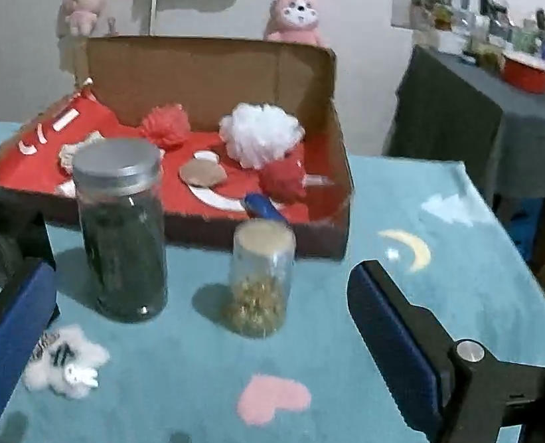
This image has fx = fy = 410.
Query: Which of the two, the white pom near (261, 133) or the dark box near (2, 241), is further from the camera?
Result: white pom
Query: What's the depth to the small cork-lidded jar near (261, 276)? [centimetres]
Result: 26.2
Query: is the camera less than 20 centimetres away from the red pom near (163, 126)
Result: No
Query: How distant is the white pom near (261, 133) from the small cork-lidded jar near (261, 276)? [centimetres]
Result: 25.3
